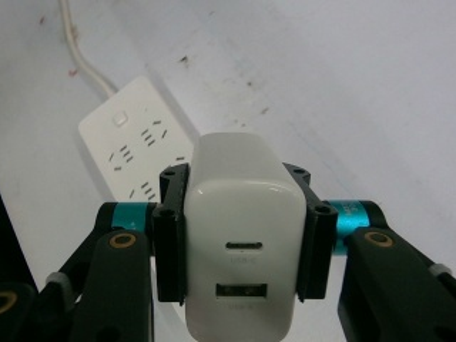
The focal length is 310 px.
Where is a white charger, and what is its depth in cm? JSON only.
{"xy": [244, 198], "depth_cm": 7.3}
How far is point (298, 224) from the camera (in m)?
0.075
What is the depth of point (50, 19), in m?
0.385
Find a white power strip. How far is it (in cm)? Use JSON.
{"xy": [136, 138], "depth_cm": 28.6}
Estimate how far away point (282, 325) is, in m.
0.084
